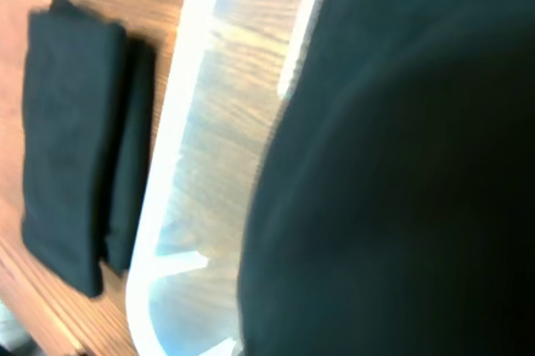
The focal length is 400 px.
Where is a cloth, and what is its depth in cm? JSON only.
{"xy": [88, 86], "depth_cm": 31.5}
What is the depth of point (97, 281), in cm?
37.1
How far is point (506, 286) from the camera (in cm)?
6.9
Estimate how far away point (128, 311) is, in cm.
37.2
